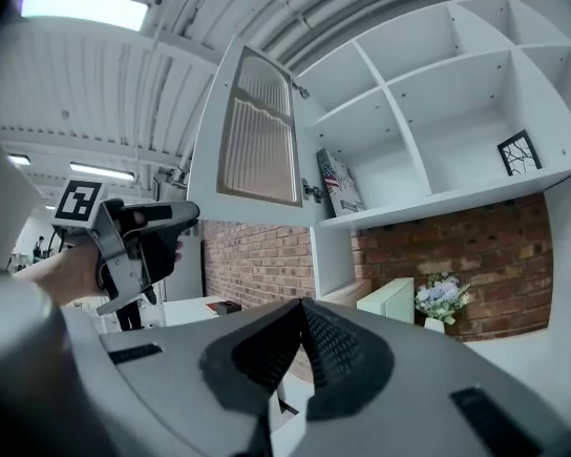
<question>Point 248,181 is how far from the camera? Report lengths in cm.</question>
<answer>30.4</answer>
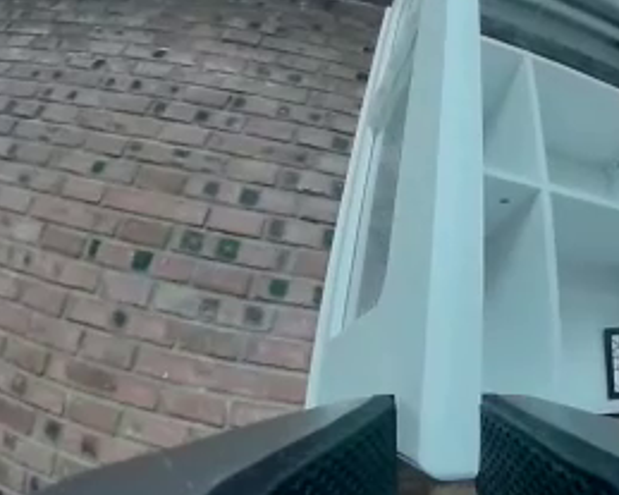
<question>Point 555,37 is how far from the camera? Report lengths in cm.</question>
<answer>104.0</answer>
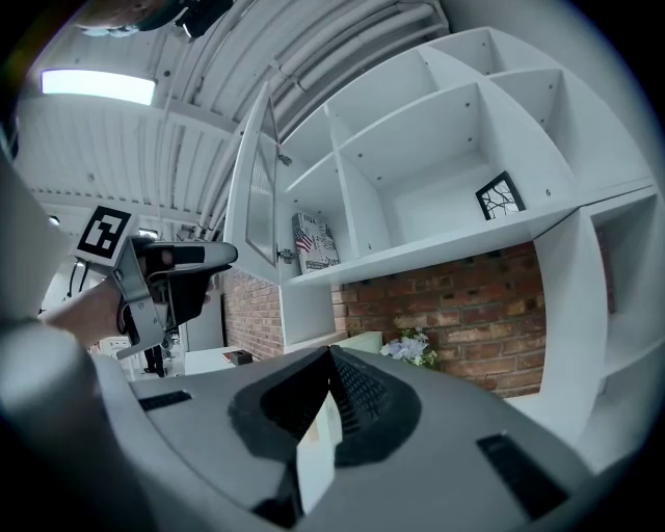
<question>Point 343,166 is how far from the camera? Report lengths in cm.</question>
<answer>35.4</answer>
